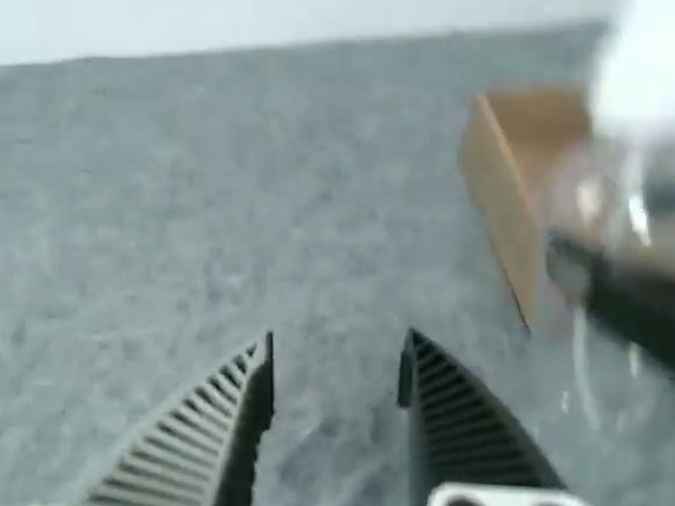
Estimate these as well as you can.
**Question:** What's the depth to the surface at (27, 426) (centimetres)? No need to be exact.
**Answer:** around 24 cm

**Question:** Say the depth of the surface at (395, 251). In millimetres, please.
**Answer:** around 288 mm

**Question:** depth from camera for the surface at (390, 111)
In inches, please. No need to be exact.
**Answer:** around 14 in

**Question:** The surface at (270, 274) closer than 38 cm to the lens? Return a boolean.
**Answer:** true

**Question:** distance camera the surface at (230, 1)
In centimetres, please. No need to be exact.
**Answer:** around 40 cm

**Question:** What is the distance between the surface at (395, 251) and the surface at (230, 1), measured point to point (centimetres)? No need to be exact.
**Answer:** around 25 cm

